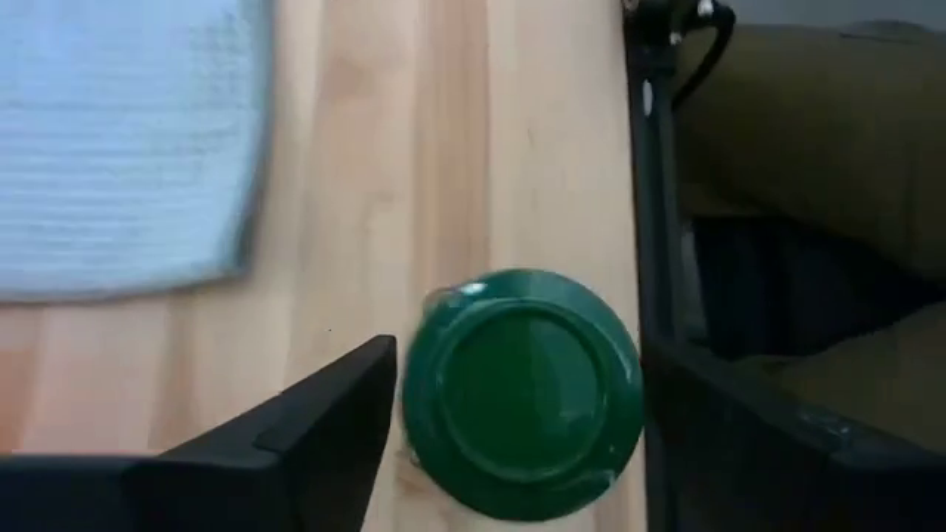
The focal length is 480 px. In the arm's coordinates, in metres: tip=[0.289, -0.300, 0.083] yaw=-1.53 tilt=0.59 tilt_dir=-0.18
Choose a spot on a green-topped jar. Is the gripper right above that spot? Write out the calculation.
Green-topped jar: at (521, 392)
Spot straight below the gripper: (521, 353)
Error right in the picture ~ -0.005 m
Error up in the picture ~ -0.008 m
Picture right, in the arm's axes = (cos(yaw), sin(yaw)) = (cos(-1.53), sin(-1.53)) = (0.041, -0.999)
Picture up, in the arm's axes = (-sin(yaw), cos(yaw)) = (0.999, 0.041)
Move = error right * picture right + error up * picture up = -0.005 * (0.041, -0.999) + (-0.008) * (0.999, 0.041) = (-0.008, 0.005) m
New position = tip + move = (0.289, -0.300) + (-0.008, 0.005) = (0.281, -0.295) m
Length of the move = sqrt((-0.008)**2 + 0.005**2) = 0.009 m
Lined up (within 0.02 m)? 0.009 < 0.02, so yes
